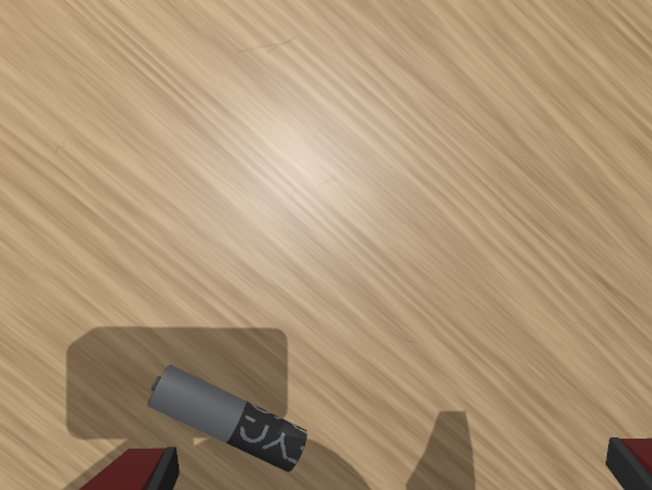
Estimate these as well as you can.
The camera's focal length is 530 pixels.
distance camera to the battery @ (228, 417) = 6 inches
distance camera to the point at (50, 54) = 7 inches
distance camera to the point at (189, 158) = 7 inches
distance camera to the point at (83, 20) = 7 inches
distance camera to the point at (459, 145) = 7 inches
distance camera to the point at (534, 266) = 8 inches
